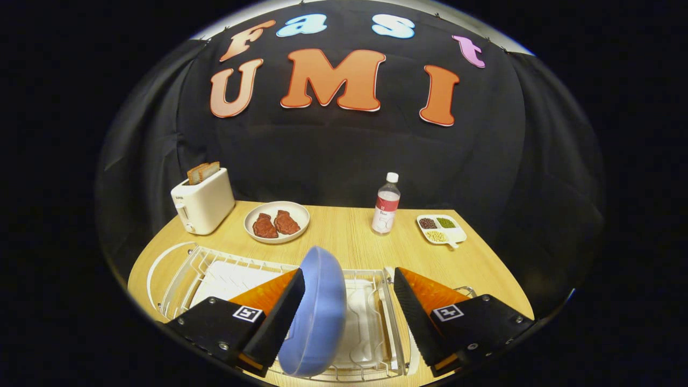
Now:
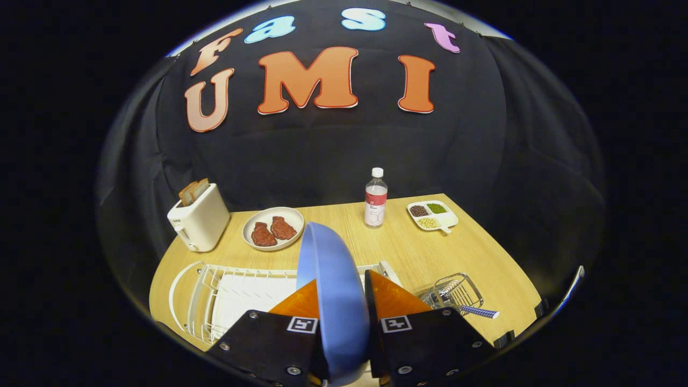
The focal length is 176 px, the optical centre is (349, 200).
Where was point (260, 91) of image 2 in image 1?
[286, 85]
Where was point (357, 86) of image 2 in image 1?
[381, 91]
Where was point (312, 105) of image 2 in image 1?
[335, 105]
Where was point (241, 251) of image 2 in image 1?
[239, 240]
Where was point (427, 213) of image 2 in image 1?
[436, 226]
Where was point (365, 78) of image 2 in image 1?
[389, 84]
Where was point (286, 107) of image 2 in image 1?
[308, 103]
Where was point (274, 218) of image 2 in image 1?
[279, 211]
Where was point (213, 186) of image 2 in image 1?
[223, 170]
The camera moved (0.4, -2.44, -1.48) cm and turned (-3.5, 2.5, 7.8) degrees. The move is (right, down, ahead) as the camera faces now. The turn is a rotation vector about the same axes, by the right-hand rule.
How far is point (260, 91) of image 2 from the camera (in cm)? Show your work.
Same point in image 1: (286, 85)
Lens distortion: too large to triangulate
Estimated depth ≈ 44.2 cm
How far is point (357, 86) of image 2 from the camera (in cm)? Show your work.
Same point in image 1: (381, 91)
Lens distortion: too large to triangulate
Estimated depth ≈ 47.8 cm
